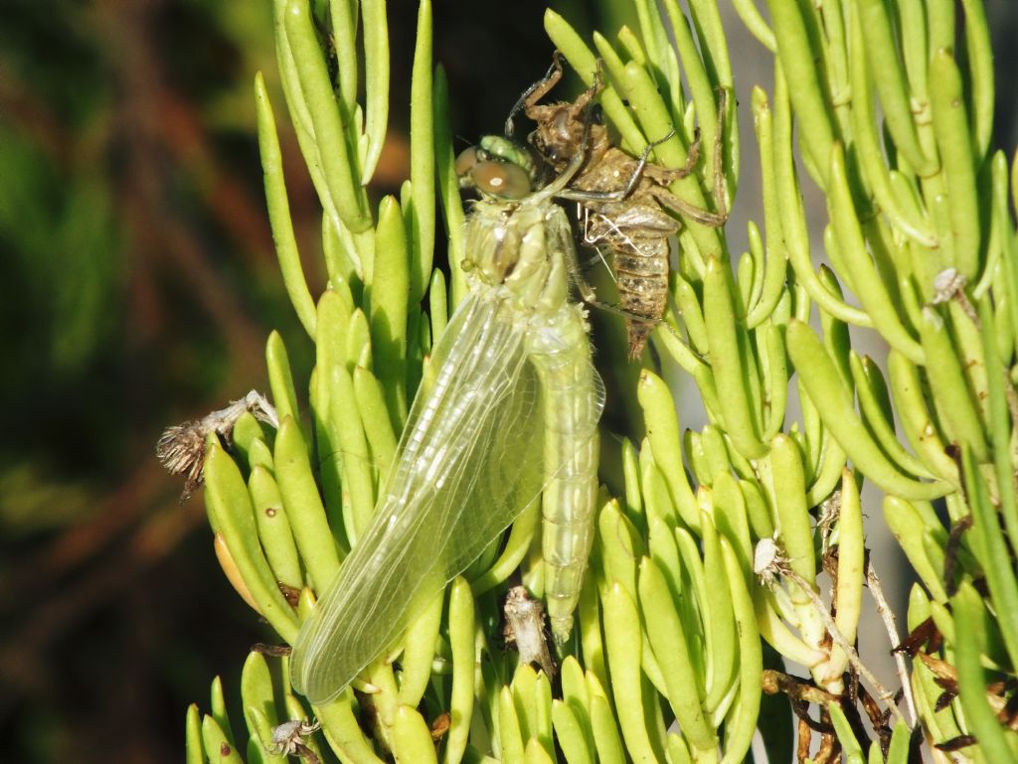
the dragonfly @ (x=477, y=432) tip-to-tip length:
5 cm
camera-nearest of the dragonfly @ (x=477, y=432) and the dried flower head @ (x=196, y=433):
The dried flower head
